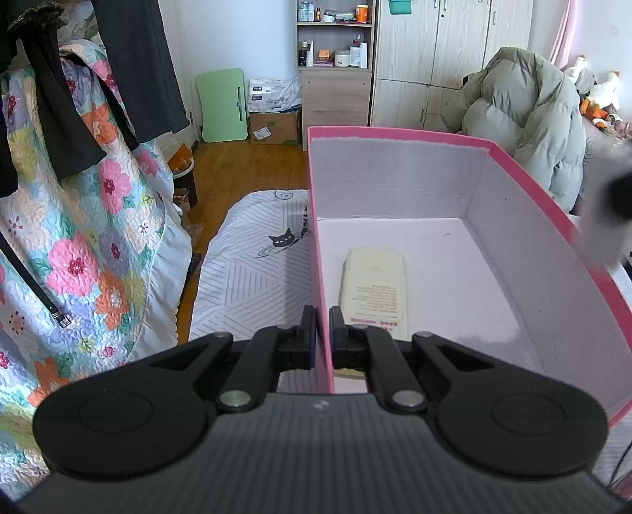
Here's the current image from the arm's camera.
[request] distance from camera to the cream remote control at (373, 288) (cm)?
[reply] 23.5 centimeters
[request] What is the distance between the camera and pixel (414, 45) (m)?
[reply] 1.469 meters
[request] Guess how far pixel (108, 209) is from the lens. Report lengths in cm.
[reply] 72.3 centimeters
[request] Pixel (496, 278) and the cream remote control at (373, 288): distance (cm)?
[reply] 14.4 centimeters
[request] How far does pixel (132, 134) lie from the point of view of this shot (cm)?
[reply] 75.7 centimeters
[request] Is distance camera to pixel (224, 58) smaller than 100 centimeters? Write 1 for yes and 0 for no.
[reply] 0
